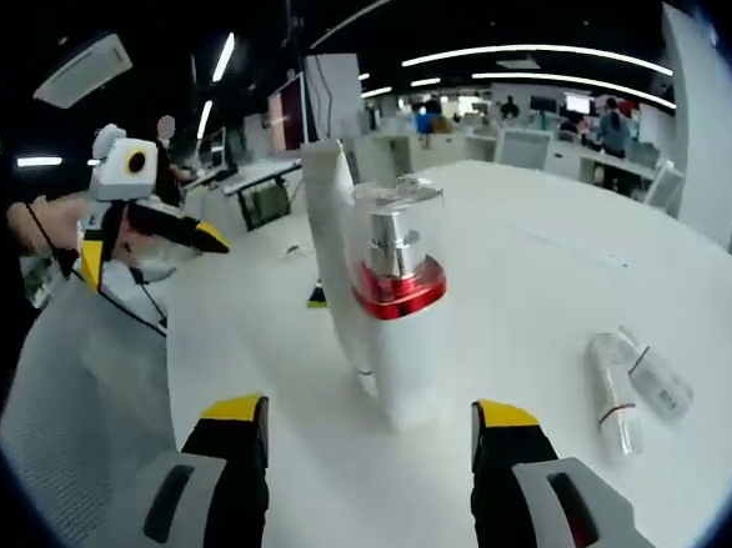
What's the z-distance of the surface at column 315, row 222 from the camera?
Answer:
About 143 mm.
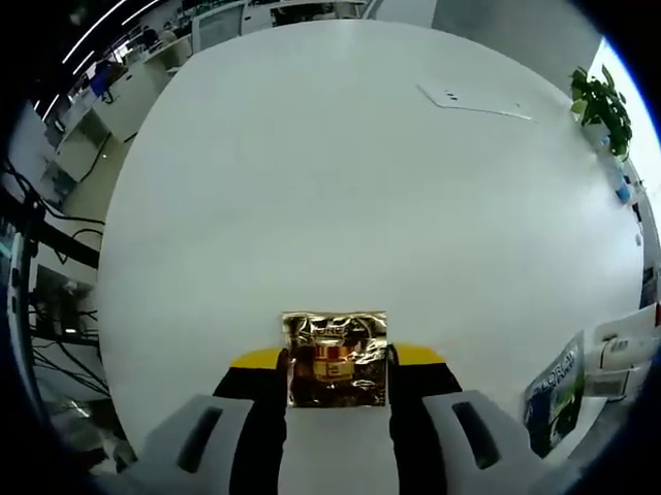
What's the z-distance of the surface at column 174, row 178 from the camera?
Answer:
About 173 mm.
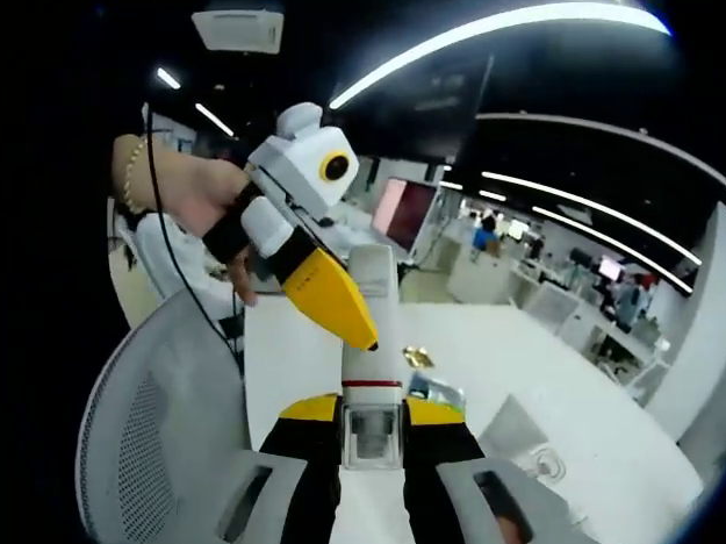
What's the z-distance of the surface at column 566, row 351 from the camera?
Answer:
About 700 mm.
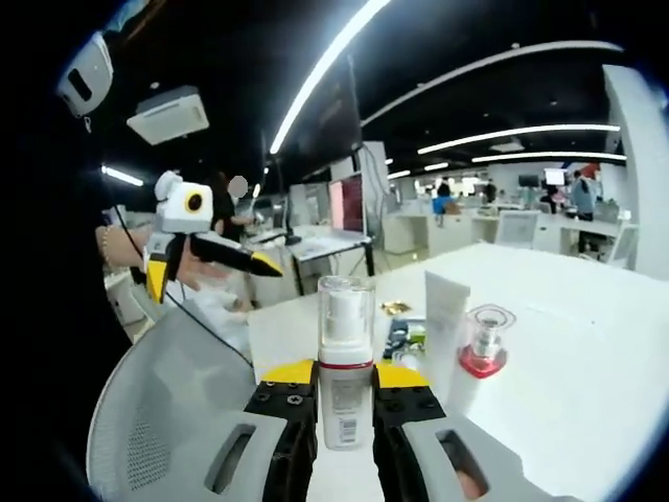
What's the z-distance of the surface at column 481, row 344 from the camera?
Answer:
About 145 mm.
